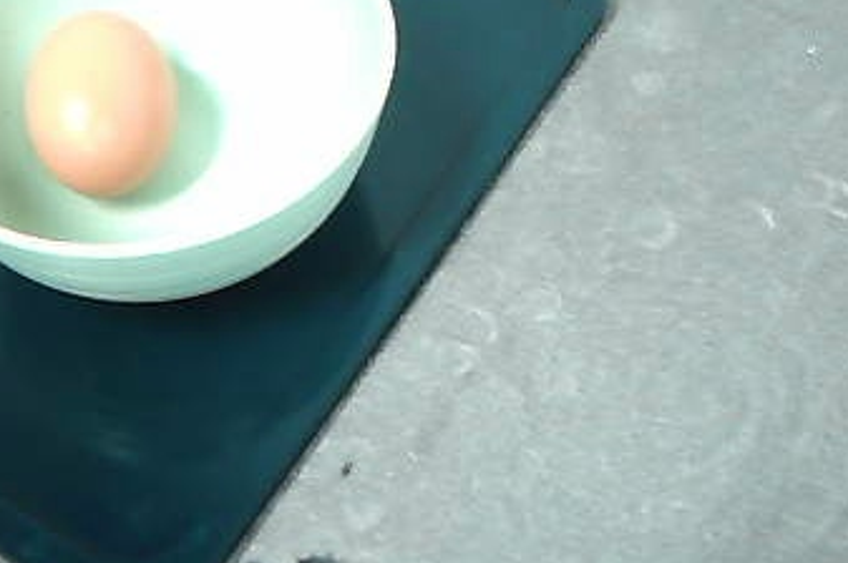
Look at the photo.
The estimated width of the egg is 4.2cm.
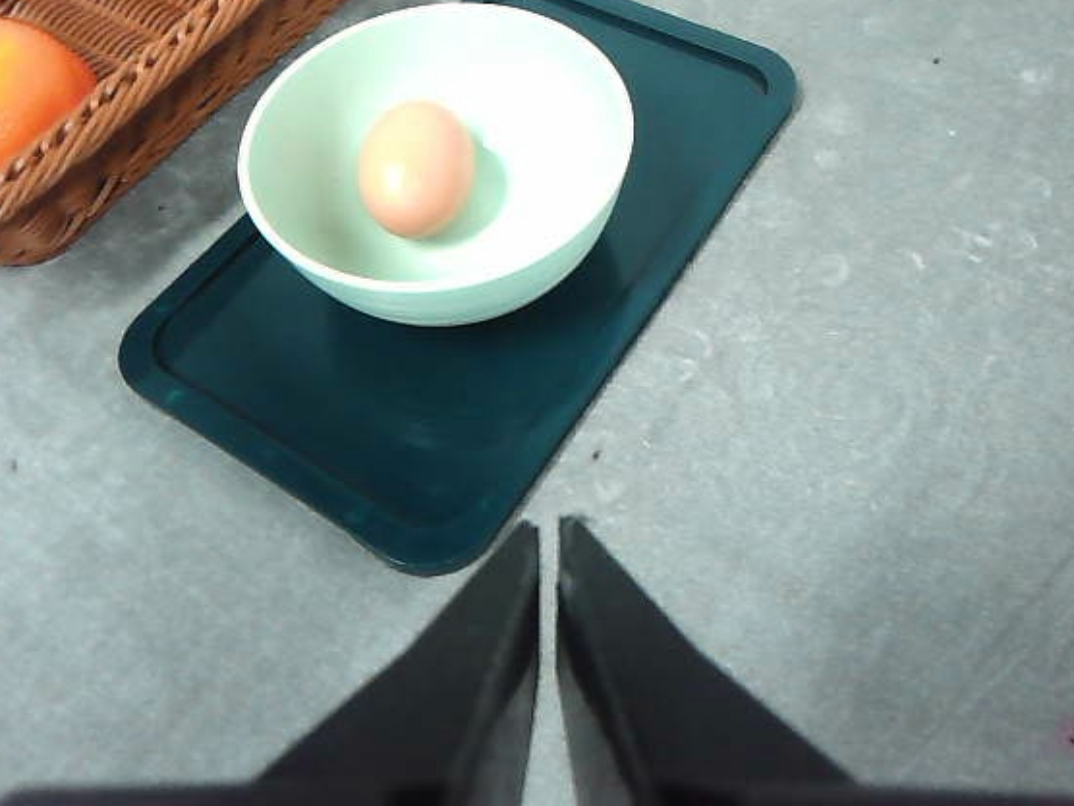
The estimated width of the bowl is 12.6cm.
